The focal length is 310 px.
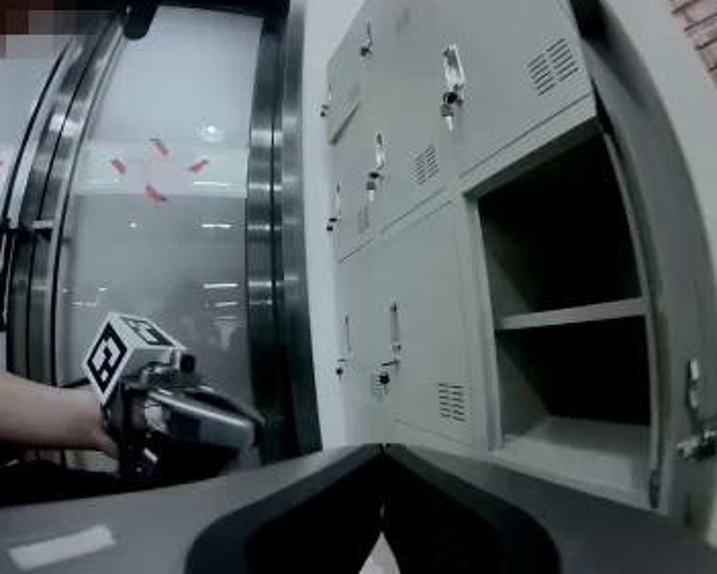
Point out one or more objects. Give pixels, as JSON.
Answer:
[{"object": "door", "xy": [697, 197]}]

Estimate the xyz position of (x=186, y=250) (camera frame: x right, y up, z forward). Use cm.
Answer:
(-62.4, 13.8, 106.4)

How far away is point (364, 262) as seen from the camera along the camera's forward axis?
2.696 ft

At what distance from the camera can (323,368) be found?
37.28 inches

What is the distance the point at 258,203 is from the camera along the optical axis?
1.166m

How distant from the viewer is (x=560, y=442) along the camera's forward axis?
38.0 centimetres

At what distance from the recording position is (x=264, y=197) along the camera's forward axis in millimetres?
1178

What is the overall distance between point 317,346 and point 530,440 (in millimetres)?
681

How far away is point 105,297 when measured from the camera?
37.02 inches

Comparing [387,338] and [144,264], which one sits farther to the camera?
[144,264]

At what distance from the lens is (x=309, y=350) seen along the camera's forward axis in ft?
3.103

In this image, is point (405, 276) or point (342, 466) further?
point (405, 276)

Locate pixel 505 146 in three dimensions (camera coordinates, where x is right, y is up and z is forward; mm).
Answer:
(207, 207, 397)

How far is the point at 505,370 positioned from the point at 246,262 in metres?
0.958

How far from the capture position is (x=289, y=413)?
1.001m

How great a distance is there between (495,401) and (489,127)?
42.1 centimetres

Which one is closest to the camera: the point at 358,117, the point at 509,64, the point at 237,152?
the point at 509,64

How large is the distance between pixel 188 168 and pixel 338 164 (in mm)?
621
